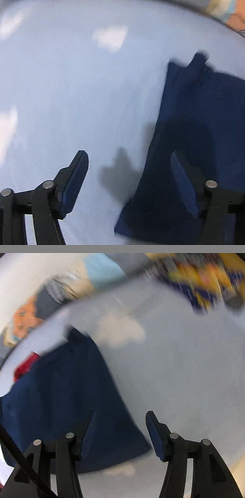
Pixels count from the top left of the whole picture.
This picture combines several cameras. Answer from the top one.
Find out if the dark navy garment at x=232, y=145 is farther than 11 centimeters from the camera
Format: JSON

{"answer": true}

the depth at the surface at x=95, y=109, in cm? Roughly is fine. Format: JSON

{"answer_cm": 22}

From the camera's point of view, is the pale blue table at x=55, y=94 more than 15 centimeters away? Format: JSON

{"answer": true}

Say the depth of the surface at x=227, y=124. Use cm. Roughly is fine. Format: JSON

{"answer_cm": 20}

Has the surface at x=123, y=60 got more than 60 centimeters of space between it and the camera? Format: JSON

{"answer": false}

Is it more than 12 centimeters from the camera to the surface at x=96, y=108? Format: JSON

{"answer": true}

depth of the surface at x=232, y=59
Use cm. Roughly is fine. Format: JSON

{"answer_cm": 29}

